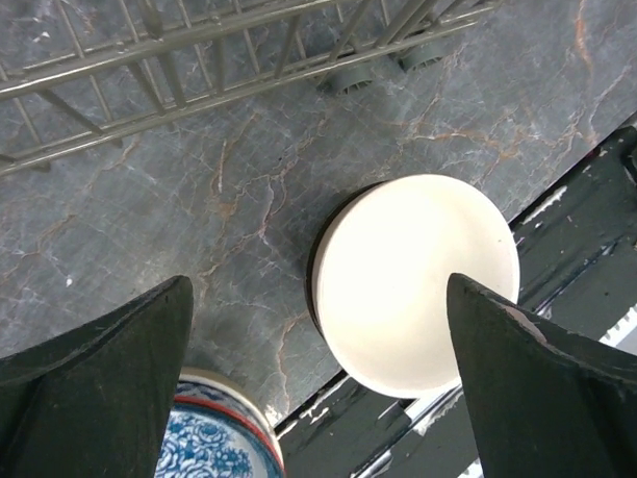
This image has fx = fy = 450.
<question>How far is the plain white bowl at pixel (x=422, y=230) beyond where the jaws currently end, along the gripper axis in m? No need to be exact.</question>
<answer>0.08 metres</answer>
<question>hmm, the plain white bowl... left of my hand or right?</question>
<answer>Right</answer>
